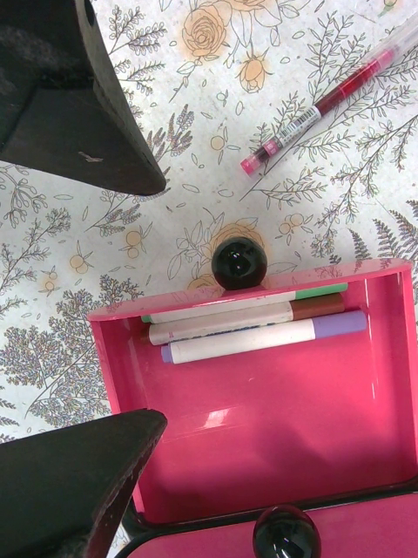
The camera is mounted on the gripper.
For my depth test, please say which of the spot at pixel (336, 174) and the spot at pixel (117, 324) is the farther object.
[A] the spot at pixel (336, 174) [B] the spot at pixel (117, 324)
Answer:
A
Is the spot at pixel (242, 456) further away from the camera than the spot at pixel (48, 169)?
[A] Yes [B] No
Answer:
A
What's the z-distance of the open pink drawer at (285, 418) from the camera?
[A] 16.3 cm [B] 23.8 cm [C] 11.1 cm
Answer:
B
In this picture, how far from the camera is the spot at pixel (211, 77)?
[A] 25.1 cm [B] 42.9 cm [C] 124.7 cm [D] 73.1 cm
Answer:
A
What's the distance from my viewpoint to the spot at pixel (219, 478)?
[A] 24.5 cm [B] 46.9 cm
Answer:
A
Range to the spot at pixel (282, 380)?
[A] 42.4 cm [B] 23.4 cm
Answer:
B
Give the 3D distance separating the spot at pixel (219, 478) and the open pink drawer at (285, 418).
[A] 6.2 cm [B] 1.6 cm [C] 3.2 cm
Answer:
A
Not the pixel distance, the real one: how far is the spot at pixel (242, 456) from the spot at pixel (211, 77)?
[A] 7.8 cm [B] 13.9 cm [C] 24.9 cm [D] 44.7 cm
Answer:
C
